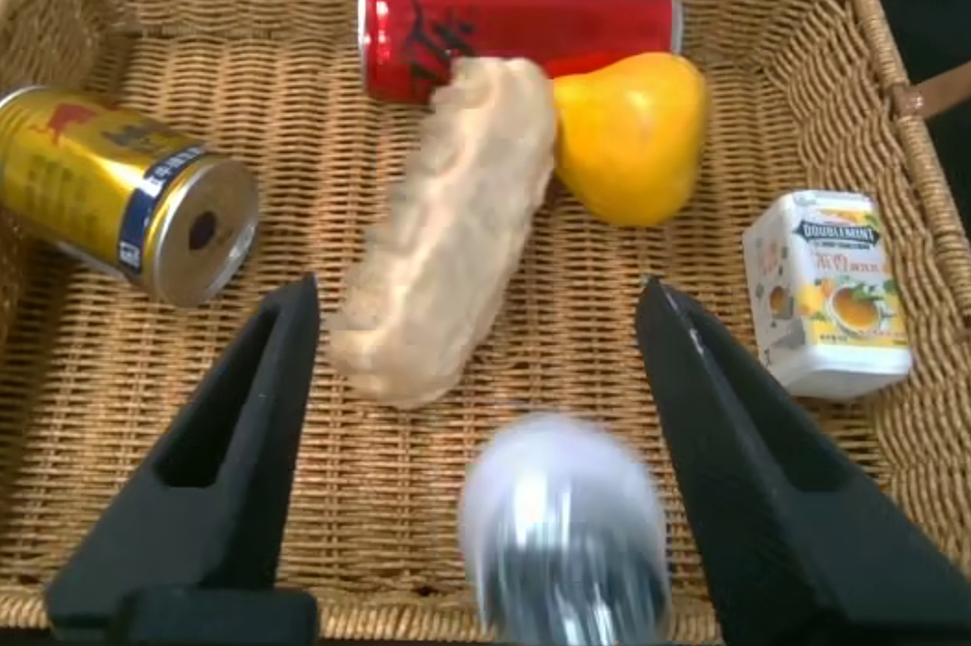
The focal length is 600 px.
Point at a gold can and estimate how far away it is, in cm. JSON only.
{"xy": [122, 191], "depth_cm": 21.9}
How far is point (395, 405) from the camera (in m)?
0.248
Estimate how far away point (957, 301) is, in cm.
22.6
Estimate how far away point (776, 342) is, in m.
0.257
